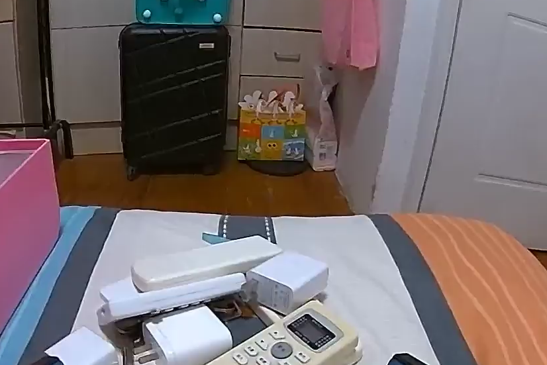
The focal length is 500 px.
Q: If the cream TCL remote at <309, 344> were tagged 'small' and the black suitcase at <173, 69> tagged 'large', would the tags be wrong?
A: no
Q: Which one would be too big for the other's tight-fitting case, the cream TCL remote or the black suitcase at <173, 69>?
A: the black suitcase
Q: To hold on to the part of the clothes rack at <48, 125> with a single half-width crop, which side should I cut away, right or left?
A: right
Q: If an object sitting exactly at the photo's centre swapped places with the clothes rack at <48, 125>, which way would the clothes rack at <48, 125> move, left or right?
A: right
